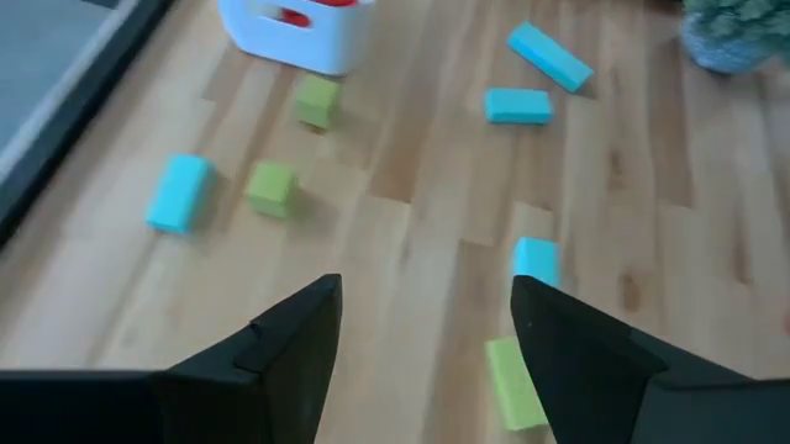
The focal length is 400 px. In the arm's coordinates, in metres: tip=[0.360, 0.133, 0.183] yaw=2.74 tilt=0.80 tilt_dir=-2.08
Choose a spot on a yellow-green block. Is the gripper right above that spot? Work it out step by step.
Yellow-green block: at (520, 406)
Where the gripper would land: (385, 367)
Offset right in the image ≈ 0.094 m
Offset up in the image ≈ -0.025 m
Image right, in the arm's axes = (cos(yaw), sin(yaw)) = (cos(2.74), sin(2.74)) = (-0.920, 0.391)
Image up, in the arm's axes = (-sin(yaw), cos(yaw)) = (-0.391, -0.920)
Move = offset right · image right + offset up · image up = 0.094 · (-0.920, 0.391) + (-0.025) · (-0.391, -0.920) = (-0.077, 0.060) m
Goal = tip + move = (0.360, 0.133) + (-0.077, 0.060) = (0.283, 0.193) m
Length of the move = √((-0.077)² + 0.060²) = 0.098 m
Lined up (within 0.02 m)? 0.098 ≥ 0.02, so no
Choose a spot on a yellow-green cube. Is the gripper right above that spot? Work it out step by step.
Yellow-green cube: at (269, 191)
Where the gripper would land: (385, 367)
Offset right in the image ≈ -0.088 m
Offset up in the image ≈ 0.117 m
Image right, in the arm's axes = (cos(yaw), sin(yaw)) = (cos(2.74), sin(2.74)) = (-0.920, 0.391)
Image up, in the arm's axes = (-sin(yaw), cos(yaw)) = (-0.391, -0.920)
Move = offset right · image right + offset up · image up = -0.088 · (-0.920, 0.391) + 0.117 · (-0.391, -0.920) = (0.035, -0.142) m
Goal = tip + move = (0.360, 0.133) + (0.035, -0.142) = (0.395, -0.009) m
Length of the move = √(0.035² + (-0.142)²) = 0.146 m
Lined up (within 0.02 m)? 0.146 ≥ 0.02, so no
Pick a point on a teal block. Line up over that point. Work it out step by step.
Teal block: at (531, 42)
Where the gripper would land: (385, 367)
Offset right in the image ≈ 0.146 m
Offset up in the image ≈ 0.316 m
Image right, in the arm's axes = (cos(yaw), sin(yaw)) = (cos(2.74), sin(2.74)) = (-0.920, 0.391)
Image up, in the arm's axes = (-sin(yaw), cos(yaw)) = (-0.391, -0.920)
Move = offset right · image right + offset up · image up = 0.146 · (-0.920, 0.391) + 0.316 · (-0.391, -0.920) = (-0.258, -0.234) m
Goal = tip + move = (0.360, 0.133) + (-0.258, -0.234) = (0.102, -0.101) m
Length of the move = √((-0.258)² + (-0.234)²) = 0.348 m
Lined up already (within 0.02 m)? 0.348 ≥ 0.02, so no
